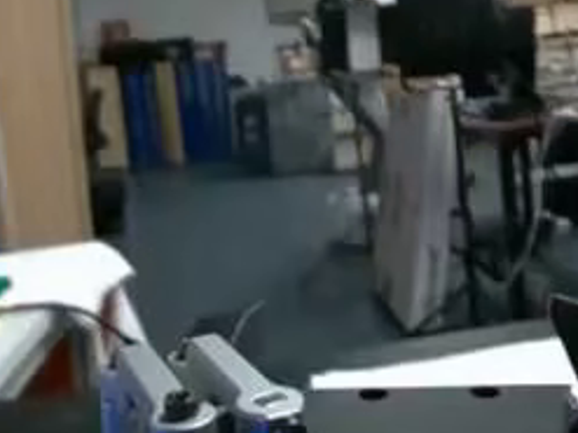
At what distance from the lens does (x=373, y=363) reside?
56.7 centimetres

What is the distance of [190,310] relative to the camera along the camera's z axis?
2936 mm

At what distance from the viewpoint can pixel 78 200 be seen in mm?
2501

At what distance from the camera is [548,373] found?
0.519 meters

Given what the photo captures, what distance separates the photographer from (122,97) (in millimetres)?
5477

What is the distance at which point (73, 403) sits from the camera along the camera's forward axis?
0.581 m

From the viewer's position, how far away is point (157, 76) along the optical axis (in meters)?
5.424

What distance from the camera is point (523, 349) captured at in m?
0.550

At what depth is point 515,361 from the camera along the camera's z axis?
0.537 m
